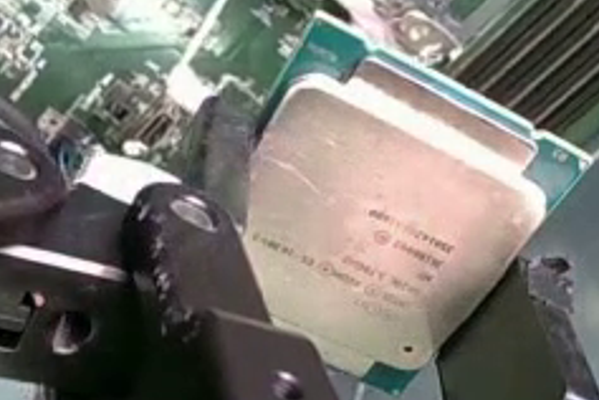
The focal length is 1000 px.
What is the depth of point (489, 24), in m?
0.29
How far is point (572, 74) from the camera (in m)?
0.30
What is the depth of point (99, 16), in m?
0.29
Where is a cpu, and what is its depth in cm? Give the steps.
Location: (393, 229)
Opposite edges: (254, 148), (499, 280)
Size in pixels = √((499 − 254)² + (280 − 148)²) = 278 px
Real size ≈ 4.2 cm
Depth = focal length × real size / size in pixels = 1000 × 4.2 / 278 = 15.1 cm
